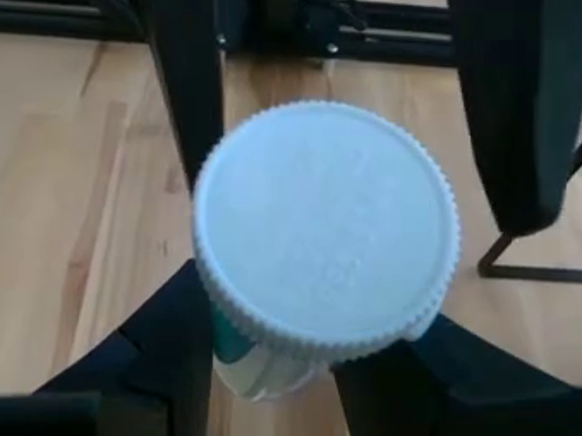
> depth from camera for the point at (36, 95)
463 mm.
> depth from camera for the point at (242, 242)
62 mm.
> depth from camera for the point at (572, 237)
465 mm.
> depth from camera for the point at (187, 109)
102 mm.
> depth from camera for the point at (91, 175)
425 mm.
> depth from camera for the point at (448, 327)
80 mm.
